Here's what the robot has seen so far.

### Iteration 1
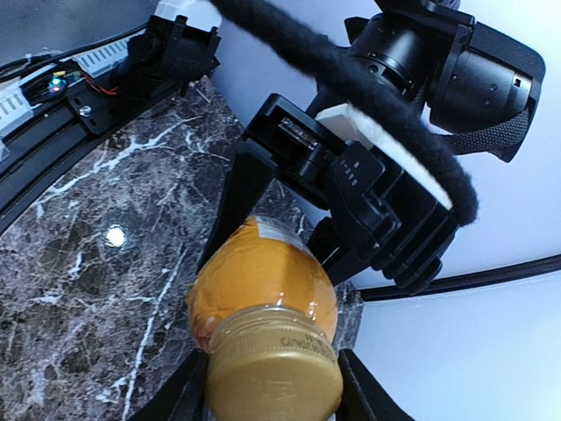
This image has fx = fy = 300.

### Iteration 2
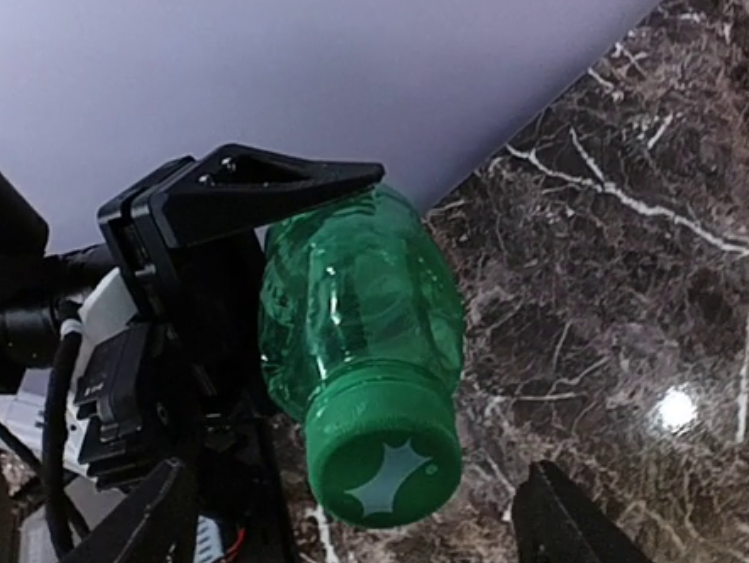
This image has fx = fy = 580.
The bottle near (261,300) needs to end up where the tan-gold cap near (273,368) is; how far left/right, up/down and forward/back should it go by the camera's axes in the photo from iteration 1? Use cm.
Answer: Right 0 centimeters / down 1 centimeter / back 3 centimeters
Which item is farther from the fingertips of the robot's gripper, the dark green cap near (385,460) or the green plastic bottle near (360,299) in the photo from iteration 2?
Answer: The green plastic bottle
